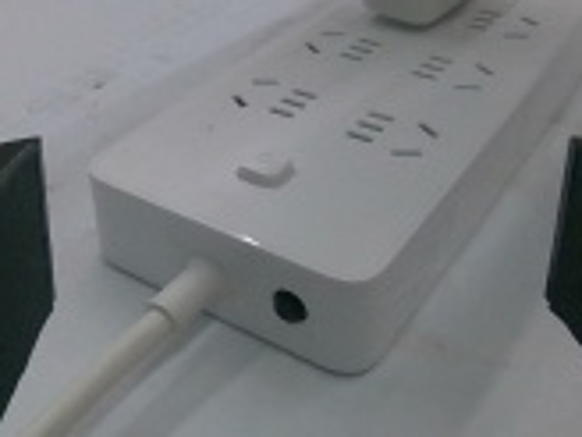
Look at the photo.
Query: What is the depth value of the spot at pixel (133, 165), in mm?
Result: 202 millimeters
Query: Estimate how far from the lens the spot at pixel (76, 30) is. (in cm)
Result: 34.2 centimeters
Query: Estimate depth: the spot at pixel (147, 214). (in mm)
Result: 193 millimeters
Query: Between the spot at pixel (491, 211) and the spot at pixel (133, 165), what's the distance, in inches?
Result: 4.2 inches
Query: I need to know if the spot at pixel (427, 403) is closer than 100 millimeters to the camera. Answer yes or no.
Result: No
